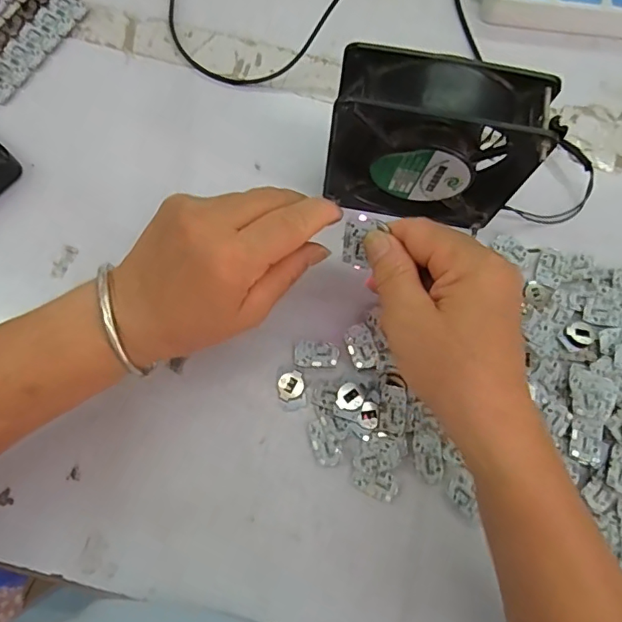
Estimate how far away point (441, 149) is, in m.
0.303
